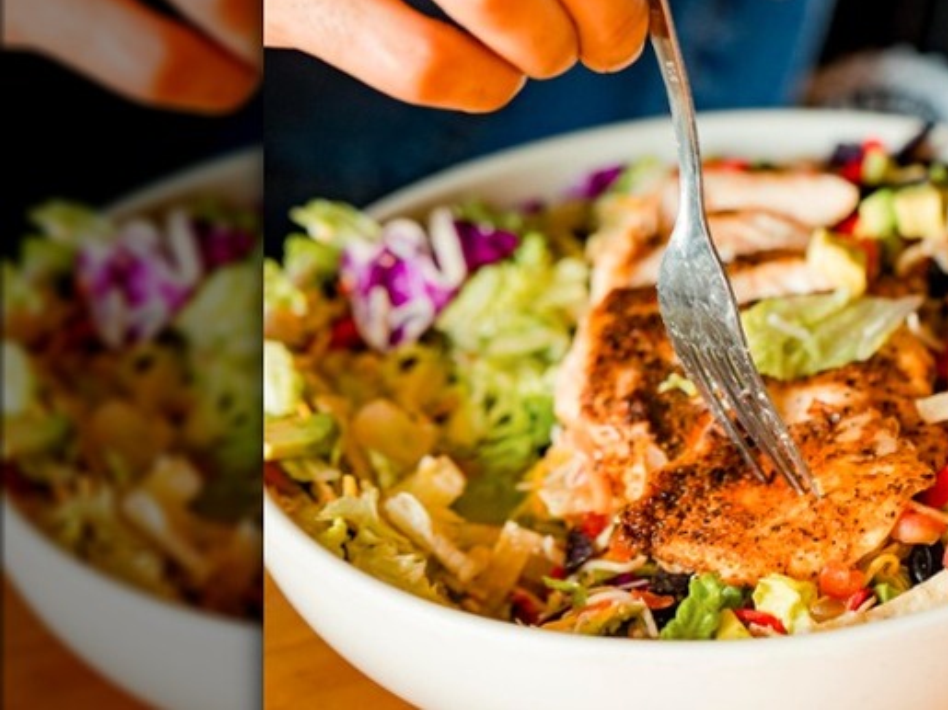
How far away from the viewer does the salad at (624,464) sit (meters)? Roughly 0.620 m
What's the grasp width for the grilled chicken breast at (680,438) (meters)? Roughly 0.105 m
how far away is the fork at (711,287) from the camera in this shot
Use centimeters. Roughly 59.9 cm
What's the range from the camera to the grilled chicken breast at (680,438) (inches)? Roughly 24.4 in
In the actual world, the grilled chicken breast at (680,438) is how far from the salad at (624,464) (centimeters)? Roughly 1.6 cm
